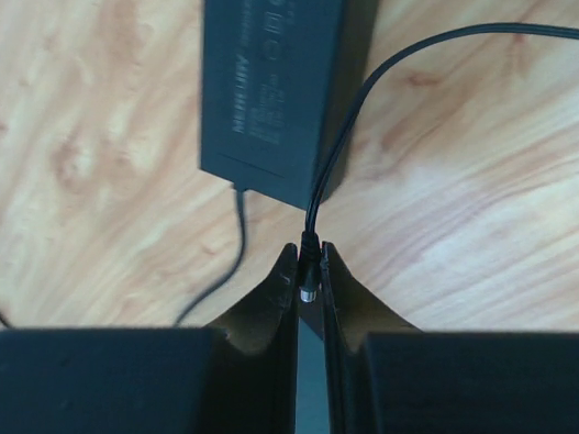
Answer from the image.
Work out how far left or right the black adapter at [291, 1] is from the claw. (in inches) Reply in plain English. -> Roughly 0.3 inches left.
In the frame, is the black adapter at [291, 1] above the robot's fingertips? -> Yes.
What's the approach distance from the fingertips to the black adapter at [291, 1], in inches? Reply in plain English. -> 2.3 inches ahead.
